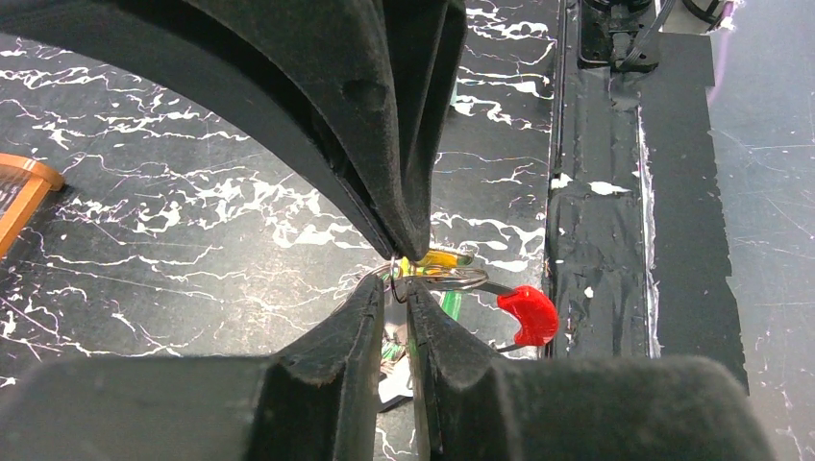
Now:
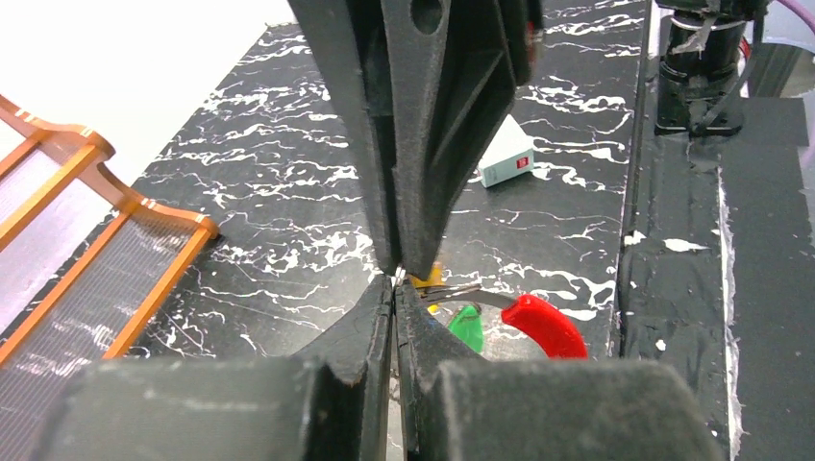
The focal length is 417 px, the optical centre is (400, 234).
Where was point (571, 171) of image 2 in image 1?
[496, 106]
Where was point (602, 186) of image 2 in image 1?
[528, 124]
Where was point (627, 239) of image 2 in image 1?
[554, 182]
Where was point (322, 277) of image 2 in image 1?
[214, 235]
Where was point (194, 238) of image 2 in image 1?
[26, 191]
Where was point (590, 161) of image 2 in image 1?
[515, 96]
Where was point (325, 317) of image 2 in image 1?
[222, 285]
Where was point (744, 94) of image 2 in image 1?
[660, 28]
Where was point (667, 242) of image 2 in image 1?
[592, 185]
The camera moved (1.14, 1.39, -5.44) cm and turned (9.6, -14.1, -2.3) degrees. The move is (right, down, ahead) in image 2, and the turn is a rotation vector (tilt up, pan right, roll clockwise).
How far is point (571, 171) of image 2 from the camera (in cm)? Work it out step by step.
Same point in image 1: (496, 106)
Lens distortion: small
Without the rotation = (496, 106) rotated by (-9.6, 14.1, 2.3) degrees = (611, 178)
Disparity in x = 611 - 571 = 40 px
Pixels from centre = 611 - 400 = 211 px
Depth = (focal length * move right - pixels from centre * move ahead) / disparity = (417 * 1.14 - 211 * (-5.44)) / 40 = (475.38 - (-1147.84)) / 40 = 1623.22 / 40 = 40.6 cm
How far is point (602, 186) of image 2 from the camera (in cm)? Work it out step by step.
Same point in image 1: (528, 124)
Lens distortion: small
Without the rotation = (528, 124) rotated by (-9.6, 14.1, 2.3) degrees = (650, 196)
Disparity in x = 650 - 602 = 48 px
Pixels from centre = 650 - 400 = 250 px
Depth = (focal length * move right - pixels from centre * move ahead) / disparity = (417 * 1.14 - 250 * (-5.44)) / 48 = (475.38 - (-1360)) / 48 = 1835.38 / 48 = 38.2 cm
